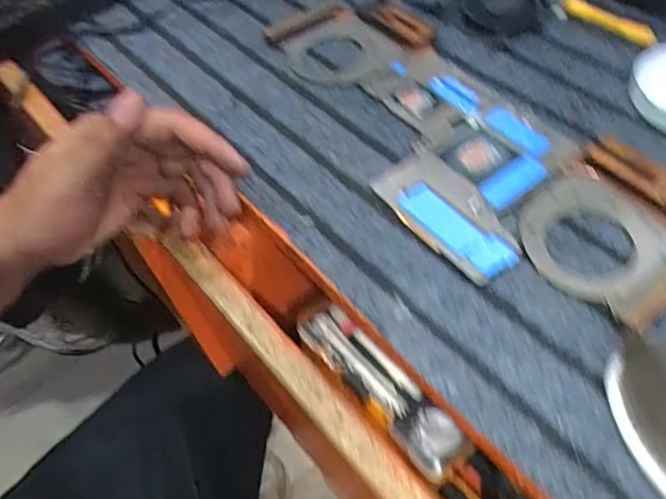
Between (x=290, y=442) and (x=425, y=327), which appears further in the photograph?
(x=290, y=442)

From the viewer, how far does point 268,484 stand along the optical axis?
0.94 metres

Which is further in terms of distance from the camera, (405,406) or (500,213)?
(405,406)

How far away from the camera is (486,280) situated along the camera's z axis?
29.7cm

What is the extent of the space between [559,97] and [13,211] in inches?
13.79

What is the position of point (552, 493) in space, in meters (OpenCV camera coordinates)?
(0.096, 0.107, 0.237)

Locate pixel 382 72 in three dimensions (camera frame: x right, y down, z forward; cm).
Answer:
(3.8, -13.5, 41.9)

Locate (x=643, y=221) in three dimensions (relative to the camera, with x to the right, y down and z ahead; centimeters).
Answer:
(17.9, -1.6, 30.8)

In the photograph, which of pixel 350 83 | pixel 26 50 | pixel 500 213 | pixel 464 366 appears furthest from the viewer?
pixel 26 50

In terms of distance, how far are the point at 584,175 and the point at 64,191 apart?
29.8 cm

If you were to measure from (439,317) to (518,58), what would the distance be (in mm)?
229

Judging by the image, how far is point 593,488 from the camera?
0.768 ft

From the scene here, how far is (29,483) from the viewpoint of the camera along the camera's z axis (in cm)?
49.9

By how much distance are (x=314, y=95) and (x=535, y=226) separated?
19.7 cm

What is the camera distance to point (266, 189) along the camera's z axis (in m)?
0.36

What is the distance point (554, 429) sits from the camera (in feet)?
0.83

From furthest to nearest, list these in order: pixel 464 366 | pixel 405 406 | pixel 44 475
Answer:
pixel 44 475 > pixel 405 406 > pixel 464 366

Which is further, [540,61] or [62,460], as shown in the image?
[62,460]

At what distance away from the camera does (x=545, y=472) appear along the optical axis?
243mm

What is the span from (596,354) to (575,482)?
64 millimetres

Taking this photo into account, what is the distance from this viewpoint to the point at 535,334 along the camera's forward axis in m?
0.28

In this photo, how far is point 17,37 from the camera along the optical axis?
1.840 ft

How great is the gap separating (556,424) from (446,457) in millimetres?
127
